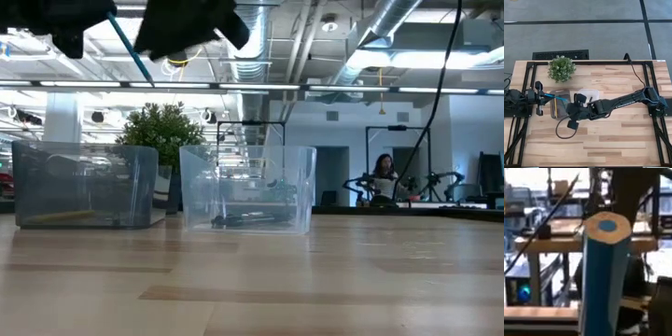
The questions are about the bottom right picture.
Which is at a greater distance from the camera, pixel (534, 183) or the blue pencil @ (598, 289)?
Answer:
Between pixel (534, 183) and the blue pencil @ (598, 289), the greater distance from the camera belongs to pixel (534, 183).
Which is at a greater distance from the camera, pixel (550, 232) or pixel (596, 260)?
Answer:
Between pixel (550, 232) and pixel (596, 260), the greater distance from the camera belongs to pixel (550, 232).
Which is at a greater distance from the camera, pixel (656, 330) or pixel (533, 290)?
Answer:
Between pixel (656, 330) and pixel (533, 290), the greater distance from the camera belongs to pixel (533, 290).
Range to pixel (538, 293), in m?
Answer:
From the look of it, pixel (538, 293) is 2.31 metres from the camera.
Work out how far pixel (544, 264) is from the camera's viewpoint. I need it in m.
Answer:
The camera depth at pixel (544, 264) is 2.42 metres.
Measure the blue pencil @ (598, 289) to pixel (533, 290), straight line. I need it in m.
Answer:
The 3D distance between the blue pencil @ (598, 289) and pixel (533, 290) comes to 2.25 metres.
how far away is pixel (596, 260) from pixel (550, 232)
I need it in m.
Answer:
The vector from pixel (550, 232) to pixel (596, 260) has a length of 2.05 metres.
